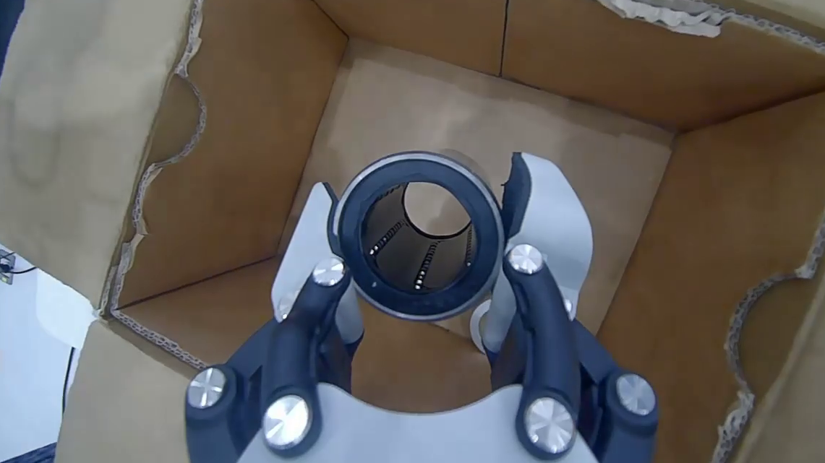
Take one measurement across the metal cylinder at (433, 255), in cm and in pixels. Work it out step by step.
Real span ≈ 4.9 cm
Opposite edges: (375, 162), (467, 310)
Span in the image = sqrt((467 - 375)^2 + (310 - 162)^2) = 174 px
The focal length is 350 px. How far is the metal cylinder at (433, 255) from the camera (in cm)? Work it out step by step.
Depth = focal length * real span / span in the image = 350 * 4.9 / 174 = 9.9 cm
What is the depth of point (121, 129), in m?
0.168
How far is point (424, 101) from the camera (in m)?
0.290
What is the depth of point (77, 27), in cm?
17.0
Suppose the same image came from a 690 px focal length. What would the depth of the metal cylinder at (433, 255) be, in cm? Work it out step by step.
Depth = focal length * real span / span in the image = 690 * 4.9 / 174 = 19.4 cm
